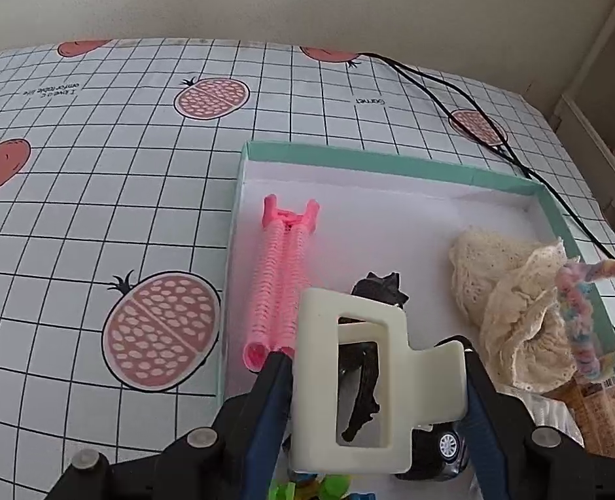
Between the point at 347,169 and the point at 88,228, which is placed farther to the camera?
the point at 347,169

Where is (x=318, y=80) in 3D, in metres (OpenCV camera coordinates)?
(0.007, -0.164, 0.367)

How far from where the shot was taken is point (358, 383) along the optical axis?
17.4cm

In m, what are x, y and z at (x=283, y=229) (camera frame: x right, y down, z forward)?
(-0.012, -0.011, 0.209)

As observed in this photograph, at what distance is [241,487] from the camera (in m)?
0.068

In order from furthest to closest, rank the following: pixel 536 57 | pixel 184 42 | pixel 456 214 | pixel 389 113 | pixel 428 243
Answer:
pixel 536 57 > pixel 184 42 > pixel 389 113 > pixel 456 214 > pixel 428 243

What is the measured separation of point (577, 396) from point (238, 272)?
200 mm

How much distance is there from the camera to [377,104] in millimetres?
357

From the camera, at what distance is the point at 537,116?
1.367ft

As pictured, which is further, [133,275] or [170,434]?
[133,275]

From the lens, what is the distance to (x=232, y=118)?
310 mm

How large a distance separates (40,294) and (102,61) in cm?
27.6

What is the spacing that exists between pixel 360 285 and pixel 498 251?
0.295 ft

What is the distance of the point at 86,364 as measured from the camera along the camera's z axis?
177 millimetres

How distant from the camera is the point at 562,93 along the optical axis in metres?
0.473

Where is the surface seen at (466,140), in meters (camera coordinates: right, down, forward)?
(0.147, -0.105, 0.347)

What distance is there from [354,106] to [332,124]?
0.043 metres

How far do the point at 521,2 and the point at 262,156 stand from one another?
41.5 cm

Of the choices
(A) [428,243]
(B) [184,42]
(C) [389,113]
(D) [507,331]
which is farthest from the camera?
(B) [184,42]

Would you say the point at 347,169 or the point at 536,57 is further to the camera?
the point at 536,57

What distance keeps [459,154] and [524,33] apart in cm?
27.2

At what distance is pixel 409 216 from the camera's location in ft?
0.868

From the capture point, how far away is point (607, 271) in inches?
5.90
